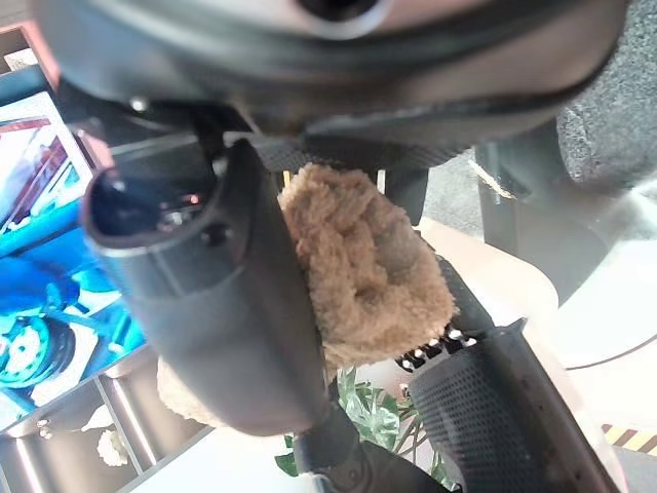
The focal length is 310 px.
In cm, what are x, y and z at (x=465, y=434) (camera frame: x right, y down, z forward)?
(7.4, 9.6, 16.5)

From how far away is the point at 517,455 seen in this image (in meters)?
0.145

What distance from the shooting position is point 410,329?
0.098 meters

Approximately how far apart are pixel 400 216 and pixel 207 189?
5.7 centimetres

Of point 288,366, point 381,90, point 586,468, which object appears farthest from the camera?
point 586,468

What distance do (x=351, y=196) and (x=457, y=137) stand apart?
3.4 centimetres

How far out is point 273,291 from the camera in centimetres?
6.9

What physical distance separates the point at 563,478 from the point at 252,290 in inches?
6.54

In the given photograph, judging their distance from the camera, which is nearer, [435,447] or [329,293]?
[329,293]

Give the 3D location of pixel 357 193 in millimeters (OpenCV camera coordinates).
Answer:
(9, -18, 89)

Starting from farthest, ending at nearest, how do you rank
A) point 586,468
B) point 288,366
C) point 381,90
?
1. point 586,468
2. point 288,366
3. point 381,90

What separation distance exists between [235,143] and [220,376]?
5.2cm

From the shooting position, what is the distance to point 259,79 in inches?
1.89

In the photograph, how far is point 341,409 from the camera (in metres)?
0.176

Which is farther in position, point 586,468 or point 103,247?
point 586,468

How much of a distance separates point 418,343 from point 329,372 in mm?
30

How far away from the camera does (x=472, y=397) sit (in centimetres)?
16.4

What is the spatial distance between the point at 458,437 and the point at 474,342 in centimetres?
5.2

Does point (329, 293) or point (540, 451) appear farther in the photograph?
point (540, 451)

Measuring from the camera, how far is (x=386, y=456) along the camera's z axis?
0.171m

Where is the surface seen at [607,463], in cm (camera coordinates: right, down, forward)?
(12.9, 9.7, 14.0)

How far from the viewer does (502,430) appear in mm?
151

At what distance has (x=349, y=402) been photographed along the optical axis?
1.080 metres
